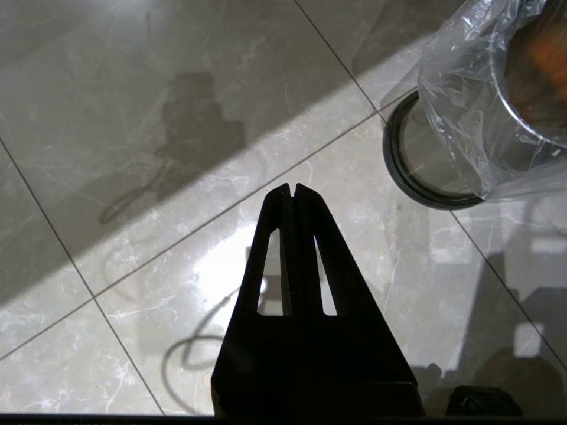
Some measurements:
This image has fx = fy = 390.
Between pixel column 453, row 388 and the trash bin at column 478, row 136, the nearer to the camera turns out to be the trash bin at column 478, row 136.
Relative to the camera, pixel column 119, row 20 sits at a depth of 73.3 cm.
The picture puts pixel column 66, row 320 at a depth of 63.8 cm.
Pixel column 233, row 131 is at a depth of 71.1 cm.
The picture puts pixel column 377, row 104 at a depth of 73.5 cm.
